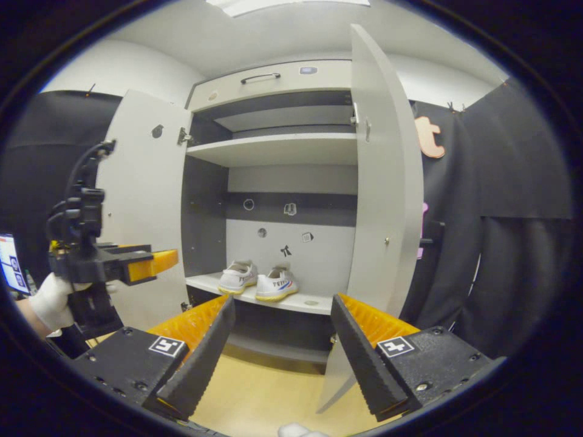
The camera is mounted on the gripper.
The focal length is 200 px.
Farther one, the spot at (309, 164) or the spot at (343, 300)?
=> spot at (309, 164)
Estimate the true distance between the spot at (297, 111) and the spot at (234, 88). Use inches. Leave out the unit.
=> 8.1
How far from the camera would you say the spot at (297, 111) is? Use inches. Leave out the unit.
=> 20.5
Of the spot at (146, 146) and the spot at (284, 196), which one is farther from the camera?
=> spot at (284, 196)
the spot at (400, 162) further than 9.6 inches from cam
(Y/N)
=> N
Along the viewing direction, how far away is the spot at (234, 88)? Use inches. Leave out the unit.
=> 16.5
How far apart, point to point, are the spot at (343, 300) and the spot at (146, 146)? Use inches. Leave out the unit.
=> 20.4
